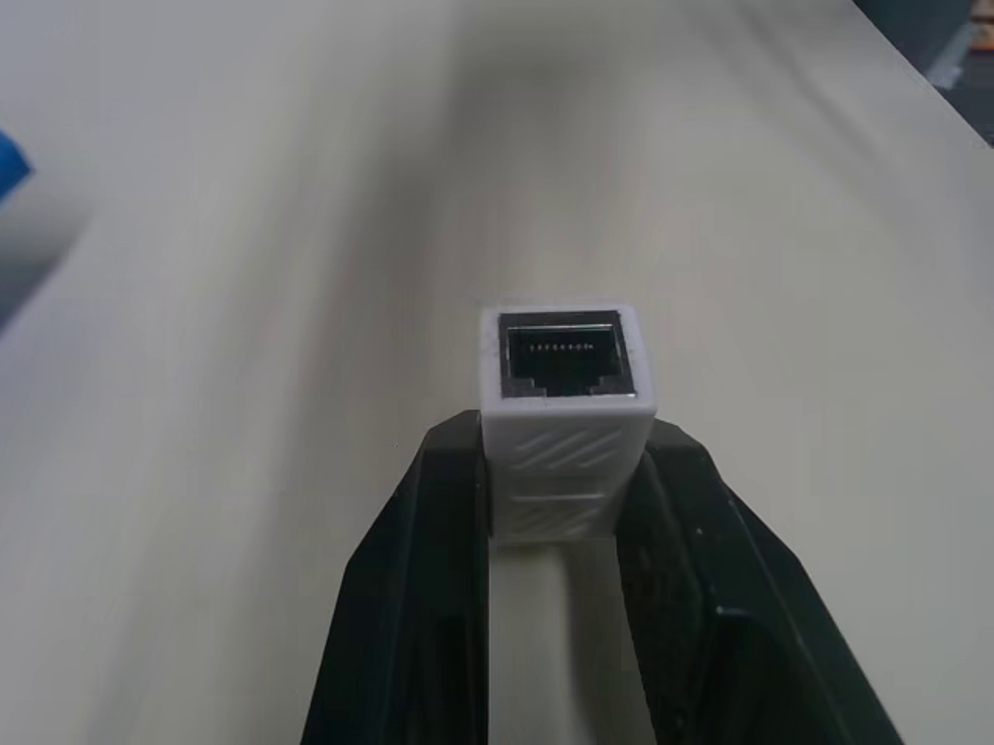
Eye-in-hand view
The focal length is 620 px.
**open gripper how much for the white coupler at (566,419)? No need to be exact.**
2cm

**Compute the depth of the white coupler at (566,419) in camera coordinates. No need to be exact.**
7cm

